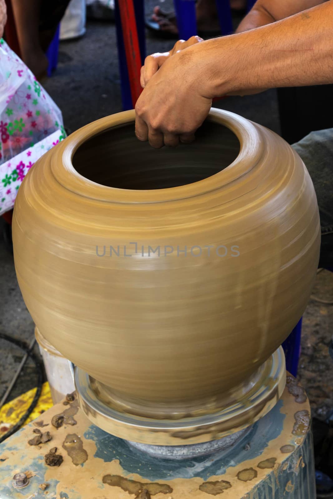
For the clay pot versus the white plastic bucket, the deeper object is the white plastic bucket.
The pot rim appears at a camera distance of 39.7 inches.
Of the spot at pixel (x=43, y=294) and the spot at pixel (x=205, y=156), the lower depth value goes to the spot at pixel (x=43, y=294).
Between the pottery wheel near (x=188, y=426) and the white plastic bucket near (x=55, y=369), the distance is 16.6 inches.
